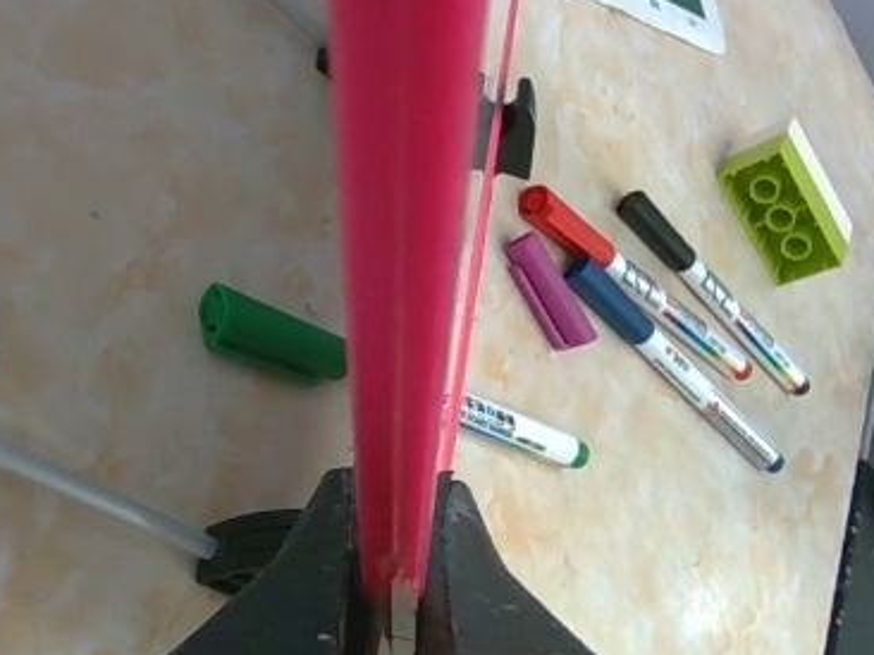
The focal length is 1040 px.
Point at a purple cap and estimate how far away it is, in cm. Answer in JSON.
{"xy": [533, 266], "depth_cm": 33.6}
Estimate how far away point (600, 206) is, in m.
0.39
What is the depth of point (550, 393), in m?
0.33
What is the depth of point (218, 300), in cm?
23.5
